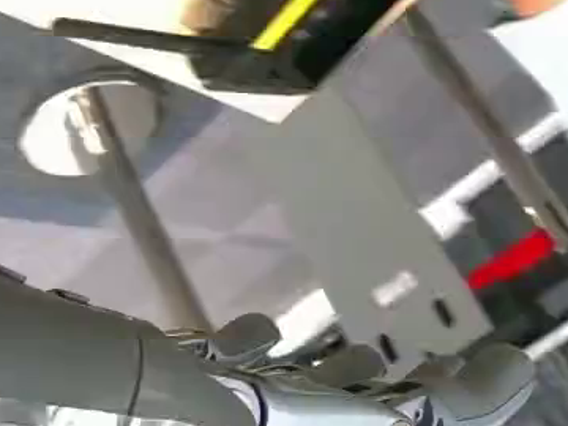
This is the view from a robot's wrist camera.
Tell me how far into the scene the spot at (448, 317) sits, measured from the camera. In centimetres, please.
~96.6 centimetres
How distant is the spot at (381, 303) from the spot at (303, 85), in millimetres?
~529 millimetres
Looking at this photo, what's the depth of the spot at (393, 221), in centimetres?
~104.5 centimetres
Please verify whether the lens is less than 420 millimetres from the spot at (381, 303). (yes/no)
No
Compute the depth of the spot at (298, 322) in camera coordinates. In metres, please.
~3.381 metres
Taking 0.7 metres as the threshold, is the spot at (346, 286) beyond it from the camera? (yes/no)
Yes
